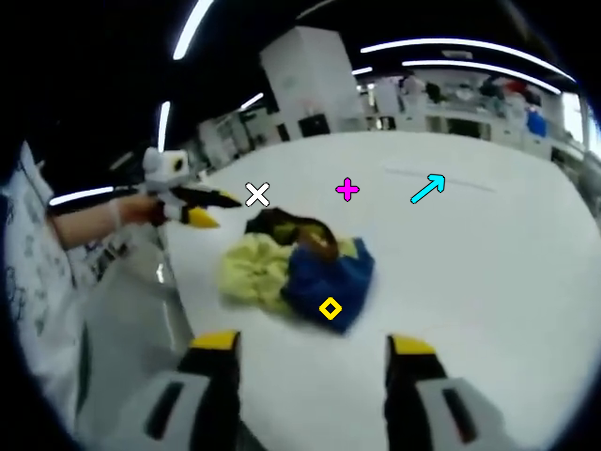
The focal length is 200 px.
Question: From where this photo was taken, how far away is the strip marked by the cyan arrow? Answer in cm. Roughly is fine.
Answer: 38

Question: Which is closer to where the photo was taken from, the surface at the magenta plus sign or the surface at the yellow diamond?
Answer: surface at the yellow diamond

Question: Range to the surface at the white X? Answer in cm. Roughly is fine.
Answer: 63

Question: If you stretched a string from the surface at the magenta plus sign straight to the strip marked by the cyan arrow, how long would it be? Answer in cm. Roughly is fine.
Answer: 24

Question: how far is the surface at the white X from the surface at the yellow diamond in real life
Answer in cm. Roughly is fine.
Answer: 53

